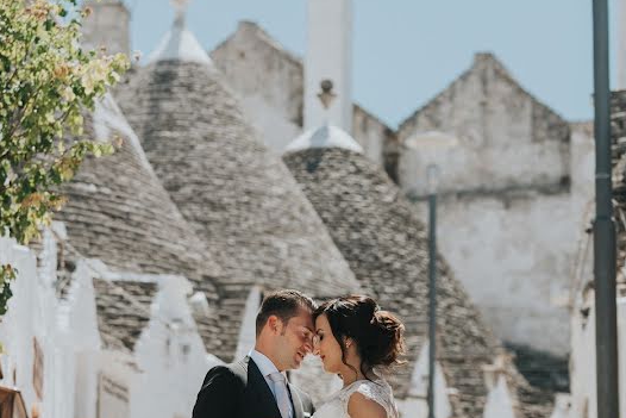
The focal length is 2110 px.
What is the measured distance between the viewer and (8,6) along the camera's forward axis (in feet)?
44.3

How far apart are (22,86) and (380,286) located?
2906 cm

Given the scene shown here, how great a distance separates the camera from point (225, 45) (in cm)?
4757

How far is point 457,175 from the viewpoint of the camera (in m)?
47.5

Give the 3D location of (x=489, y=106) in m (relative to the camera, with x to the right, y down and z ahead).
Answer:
(3.96, -2.29, 47.52)

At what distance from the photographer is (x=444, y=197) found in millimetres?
47779

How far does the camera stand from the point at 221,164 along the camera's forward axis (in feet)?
124

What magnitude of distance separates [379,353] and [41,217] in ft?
18.6

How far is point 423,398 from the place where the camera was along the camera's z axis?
1513 inches

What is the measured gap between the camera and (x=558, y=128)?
1866 inches

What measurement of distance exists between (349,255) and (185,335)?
13885mm

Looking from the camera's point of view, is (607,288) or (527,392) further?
(527,392)

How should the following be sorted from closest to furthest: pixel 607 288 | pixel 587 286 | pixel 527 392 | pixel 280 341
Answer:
pixel 280 341 < pixel 607 288 < pixel 587 286 < pixel 527 392

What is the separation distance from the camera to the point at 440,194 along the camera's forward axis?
157 feet

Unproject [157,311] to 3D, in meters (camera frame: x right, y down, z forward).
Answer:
(-2.05, 1.35, 27.89)

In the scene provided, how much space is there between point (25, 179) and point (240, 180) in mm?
23860

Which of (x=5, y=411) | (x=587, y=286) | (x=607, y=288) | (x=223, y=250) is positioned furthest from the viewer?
(x=223, y=250)

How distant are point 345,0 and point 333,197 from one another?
4.81 meters

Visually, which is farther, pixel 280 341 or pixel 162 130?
pixel 162 130

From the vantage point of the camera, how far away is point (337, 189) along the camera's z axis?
43.5 metres

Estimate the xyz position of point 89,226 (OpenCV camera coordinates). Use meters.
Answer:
(-3.13, 0.25, 29.65)

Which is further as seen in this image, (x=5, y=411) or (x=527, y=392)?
(x=527, y=392)

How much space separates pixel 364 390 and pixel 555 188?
38734 millimetres
